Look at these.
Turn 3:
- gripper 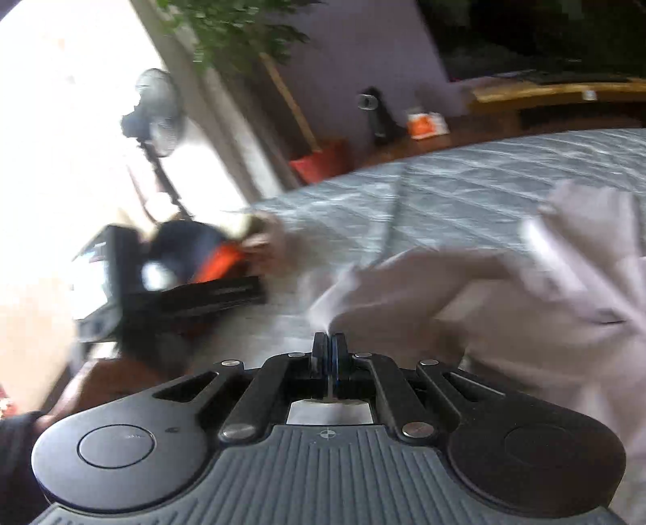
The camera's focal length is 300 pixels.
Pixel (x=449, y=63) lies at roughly 32 in from the camera.
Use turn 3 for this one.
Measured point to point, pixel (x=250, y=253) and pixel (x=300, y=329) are 7 in apart.
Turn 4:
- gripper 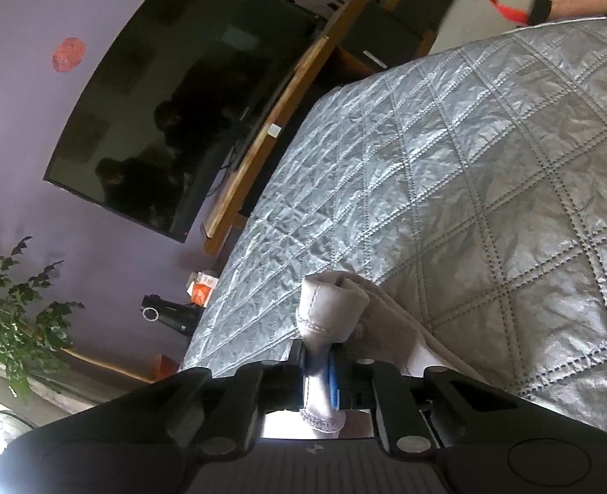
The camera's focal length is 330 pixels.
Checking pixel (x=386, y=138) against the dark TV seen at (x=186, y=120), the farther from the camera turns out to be the dark TV seen at (x=186, y=120).
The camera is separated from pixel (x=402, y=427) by 2 in.
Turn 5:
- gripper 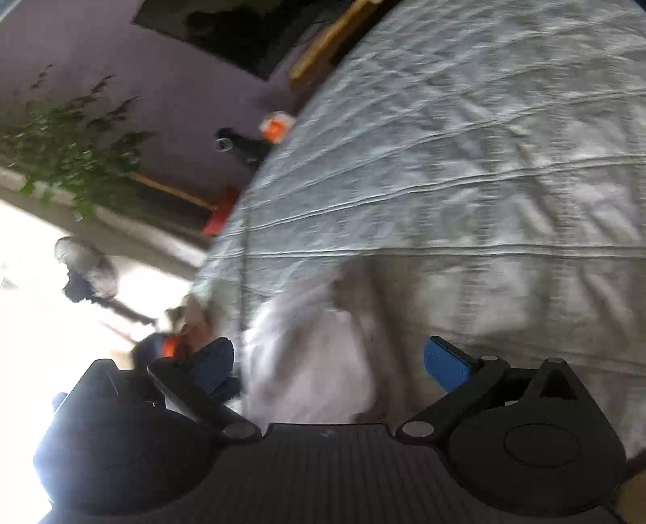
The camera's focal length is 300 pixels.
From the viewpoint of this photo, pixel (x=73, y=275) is 41 in away.
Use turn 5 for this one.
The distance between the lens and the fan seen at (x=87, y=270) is 43 in.
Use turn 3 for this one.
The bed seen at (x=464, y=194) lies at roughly 15 in from the camera.
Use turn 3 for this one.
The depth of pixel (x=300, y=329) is 12 in.
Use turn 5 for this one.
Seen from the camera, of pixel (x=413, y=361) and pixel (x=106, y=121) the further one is pixel (x=106, y=121).
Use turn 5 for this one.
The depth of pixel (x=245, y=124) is 51 in.
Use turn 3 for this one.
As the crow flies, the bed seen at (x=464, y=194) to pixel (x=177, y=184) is 52 in.
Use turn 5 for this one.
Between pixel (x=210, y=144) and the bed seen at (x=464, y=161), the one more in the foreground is the bed seen at (x=464, y=161).
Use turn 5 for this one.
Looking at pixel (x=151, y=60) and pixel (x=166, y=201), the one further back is pixel (x=166, y=201).
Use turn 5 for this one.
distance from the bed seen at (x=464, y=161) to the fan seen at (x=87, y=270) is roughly 60 in
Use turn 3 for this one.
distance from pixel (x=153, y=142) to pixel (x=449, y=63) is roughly 48 in
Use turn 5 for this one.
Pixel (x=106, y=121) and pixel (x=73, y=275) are 28 in apart.
